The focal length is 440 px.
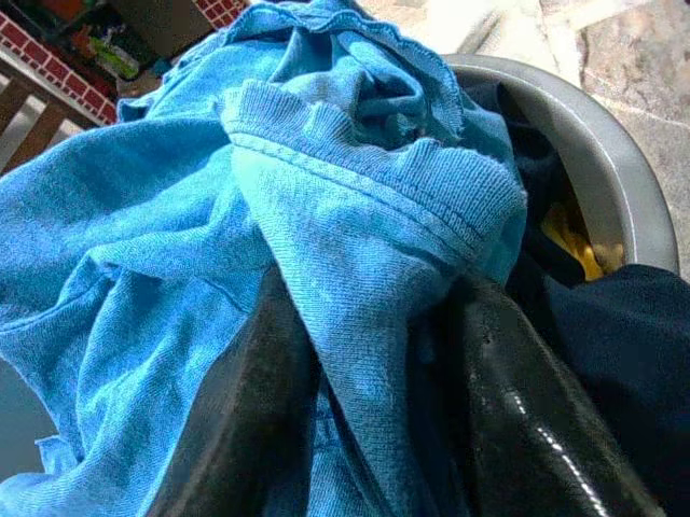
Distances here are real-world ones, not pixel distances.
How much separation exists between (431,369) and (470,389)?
0.012 metres

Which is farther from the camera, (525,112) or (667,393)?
(525,112)

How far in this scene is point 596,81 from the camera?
0.876 meters

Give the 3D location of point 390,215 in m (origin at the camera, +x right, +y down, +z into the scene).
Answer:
(0.007, -0.007, 0.071)

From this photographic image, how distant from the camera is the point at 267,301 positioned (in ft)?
0.238

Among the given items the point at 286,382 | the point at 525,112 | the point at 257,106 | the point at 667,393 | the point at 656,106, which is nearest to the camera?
the point at 286,382

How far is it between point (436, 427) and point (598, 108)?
182 millimetres

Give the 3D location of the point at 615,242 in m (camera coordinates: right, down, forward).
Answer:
(0.112, -0.007, 0.178)

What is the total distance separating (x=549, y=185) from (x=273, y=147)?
0.178 m

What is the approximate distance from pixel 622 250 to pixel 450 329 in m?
0.130

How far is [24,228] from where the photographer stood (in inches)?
4.49

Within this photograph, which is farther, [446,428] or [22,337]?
[22,337]

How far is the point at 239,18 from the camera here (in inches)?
6.74

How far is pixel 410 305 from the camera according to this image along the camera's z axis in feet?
0.225

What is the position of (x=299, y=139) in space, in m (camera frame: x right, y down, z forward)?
(-0.009, -0.022, 0.079)

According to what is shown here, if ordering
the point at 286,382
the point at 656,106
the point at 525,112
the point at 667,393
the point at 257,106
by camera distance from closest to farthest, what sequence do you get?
1. the point at 286,382
2. the point at 257,106
3. the point at 667,393
4. the point at 525,112
5. the point at 656,106

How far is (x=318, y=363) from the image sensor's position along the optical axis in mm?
70

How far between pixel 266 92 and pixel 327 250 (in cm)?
3.7

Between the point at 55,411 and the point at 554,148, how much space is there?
0.768 ft

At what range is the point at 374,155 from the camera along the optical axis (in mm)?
77

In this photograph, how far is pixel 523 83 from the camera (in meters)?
0.221

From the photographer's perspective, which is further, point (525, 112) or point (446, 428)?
point (525, 112)

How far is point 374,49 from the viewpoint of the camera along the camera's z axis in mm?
141
